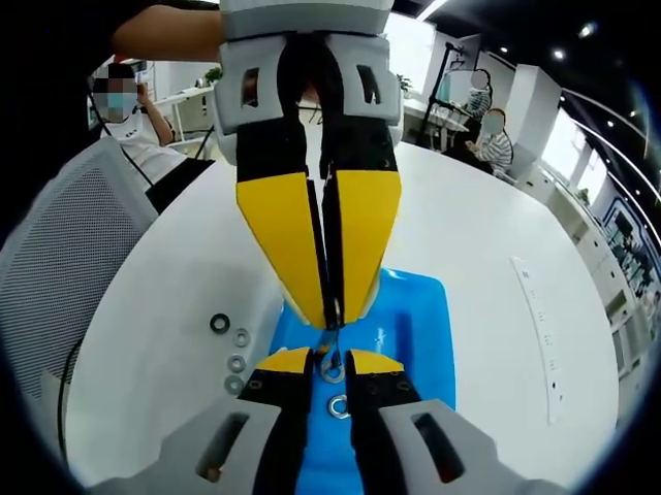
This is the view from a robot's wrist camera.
The camera depth at the container near (418, 330) is 17.2 cm.
The z-distance from the camera to the point at (291, 255) is 6.0 cm.
Of the two, the point at (376, 87) and the point at (237, 246), the farther is the point at (237, 246).
From the point at (207, 189) to the point at (237, 246) it is 15.1 cm.
The distance from the camera to the point at (376, 384) is 7.3 cm.
Between the point at (482, 332) and the point at (318, 252), the one that comes first in depth is the point at (318, 252).
